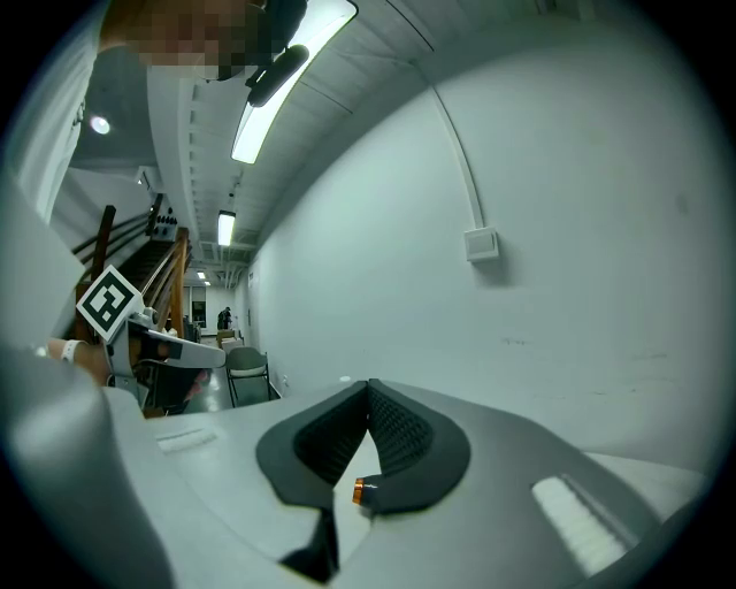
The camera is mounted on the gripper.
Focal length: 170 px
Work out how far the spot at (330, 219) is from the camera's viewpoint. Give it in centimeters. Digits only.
102.2

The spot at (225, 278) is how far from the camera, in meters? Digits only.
3.719

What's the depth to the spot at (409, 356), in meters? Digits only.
0.601

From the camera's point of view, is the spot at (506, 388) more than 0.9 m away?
no

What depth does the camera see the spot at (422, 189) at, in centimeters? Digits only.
57.9

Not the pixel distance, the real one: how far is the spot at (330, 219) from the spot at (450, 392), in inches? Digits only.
42.1

